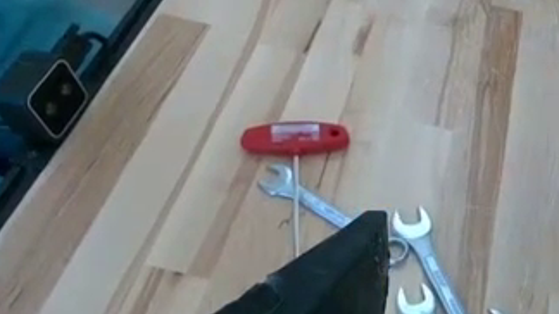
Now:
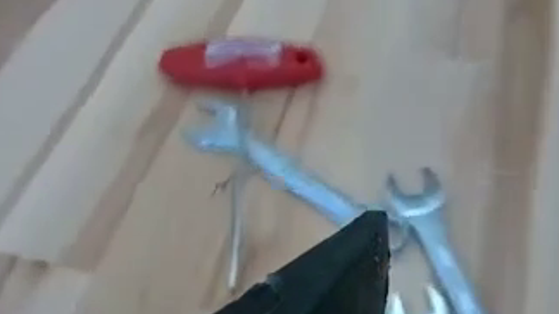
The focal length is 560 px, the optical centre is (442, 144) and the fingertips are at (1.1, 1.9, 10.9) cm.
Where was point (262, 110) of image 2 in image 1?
[309, 169]
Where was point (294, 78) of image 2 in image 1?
[329, 147]
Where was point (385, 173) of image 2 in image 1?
[392, 209]
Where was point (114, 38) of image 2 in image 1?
[208, 122]
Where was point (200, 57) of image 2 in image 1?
[268, 135]
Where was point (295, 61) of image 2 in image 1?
[330, 135]
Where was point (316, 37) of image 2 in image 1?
[343, 117]
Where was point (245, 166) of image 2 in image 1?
[300, 208]
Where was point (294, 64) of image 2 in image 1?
[329, 137]
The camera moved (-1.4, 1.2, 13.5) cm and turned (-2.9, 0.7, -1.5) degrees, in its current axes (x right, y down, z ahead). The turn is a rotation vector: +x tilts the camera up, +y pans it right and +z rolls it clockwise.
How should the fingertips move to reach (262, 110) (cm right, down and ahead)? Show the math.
Match in image 1: (309, 169)
Lens distortion: small
With the camera's turn undone = (309, 169) rotated by (2.9, -0.7, 1.5) degrees = (302, 137)
Parallax in x = 302 - 262 = 40 px
Pixels from centre = 302 - 442 = -140 px
Depth = (focal length * move right - pixels from centre * move ahead) / parallax = (560 * (-1.4) - (-140) * 13.5) / 40 = (-784 - (-1890)) / 40 = 1106 / 40 = 27.6 cm
Right of the camera = (x - centre x) * depth / focal length = (262 - 442) * 27.6 / 560 = -8.9 cm
Down from the camera = (y - centre y) * depth / focal length = (110 - 144) * 27.6 / 560 = -1.7 cm
From the fingertips = (right, down, depth) - fingertips = (-8.9, -1.7, 27.6) - (1.1, 1.9, 10.9) = (-10.0, -3.6, 16.7) cm
Between the fingers? no
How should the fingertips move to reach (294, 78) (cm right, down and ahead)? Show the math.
Match in image 1: (329, 147)
Lens distortion: small
With the camera's turn undone = (329, 147) rotated by (2.9, -0.7, 1.5) degrees = (322, 116)
Parallax in y = 116 - 78 = 38 px
Pixels from centre = 116 - 144 = -28 px
Depth = (focal length * move down - pixels from centre * move ahead) / parallax = (560 * 1.2 - (-28) * 13.5) / 38 = (672 - (-378)) / 38 = 1050 / 38 = 27.6 cm
Right of the camera = (x - centre x) * depth / focal length = (294 - 442) * 27.6 / 560 = -7.3 cm
Down from the camera = (y - centre y) * depth / focal length = (78 - 144) * 27.6 / 560 = -3.3 cm
From the fingertips = (right, down, depth) - fingertips = (-7.3, -3.3, 27.6) - (1.1, 1.9, 10.9) = (-8.4, -5.2, 16.7) cm
Between the fingers? no
